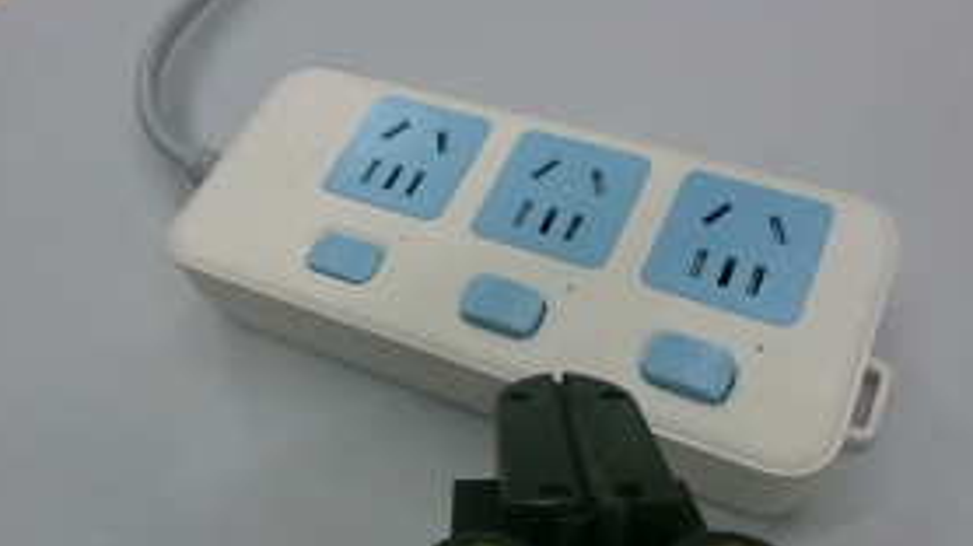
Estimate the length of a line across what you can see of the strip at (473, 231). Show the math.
Actual size ≈ 17.4 cm
Edges: (237, 143), (886, 387)
Size in pixels = √((886 - 237)² + (387 - 143)²) = 693 px
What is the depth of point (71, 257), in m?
0.233
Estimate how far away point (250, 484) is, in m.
0.191
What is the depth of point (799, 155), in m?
0.213
